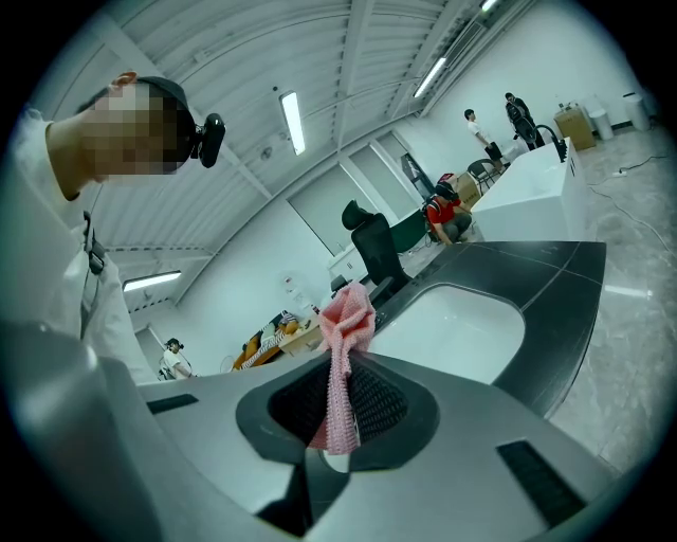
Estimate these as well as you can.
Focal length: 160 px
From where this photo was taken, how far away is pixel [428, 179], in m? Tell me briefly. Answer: From the viewpoint of this photo, pixel [428, 179] is 3.859 m away.
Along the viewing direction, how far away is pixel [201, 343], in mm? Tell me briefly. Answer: Pixel [201, 343] appears at a camera distance of 3190 mm.
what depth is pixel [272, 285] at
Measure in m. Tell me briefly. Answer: Looking through the camera, pixel [272, 285] is about 3.444 m away.
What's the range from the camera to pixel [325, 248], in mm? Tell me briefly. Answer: The z-distance from the camera to pixel [325, 248] is 3564 mm.
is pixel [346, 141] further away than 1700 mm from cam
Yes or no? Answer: Yes.
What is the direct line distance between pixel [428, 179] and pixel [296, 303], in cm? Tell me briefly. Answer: The distance separating pixel [428, 179] and pixel [296, 303] is roughly 484.5 cm.
